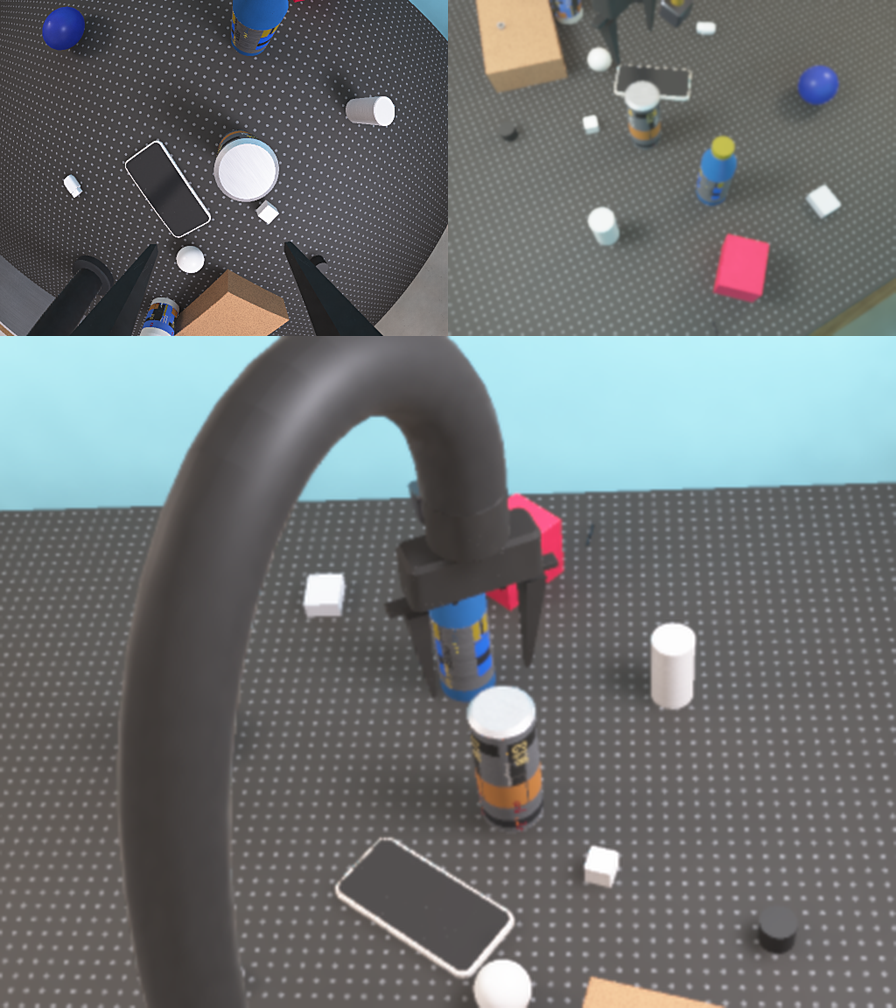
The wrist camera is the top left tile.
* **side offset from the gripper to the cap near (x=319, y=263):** Right 163 mm.
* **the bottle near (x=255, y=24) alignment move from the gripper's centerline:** Right 32 mm, up 154 mm.
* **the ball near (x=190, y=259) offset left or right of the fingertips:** Left 43 mm.
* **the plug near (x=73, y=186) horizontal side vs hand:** Left.
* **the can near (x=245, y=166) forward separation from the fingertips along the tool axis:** 68 mm.
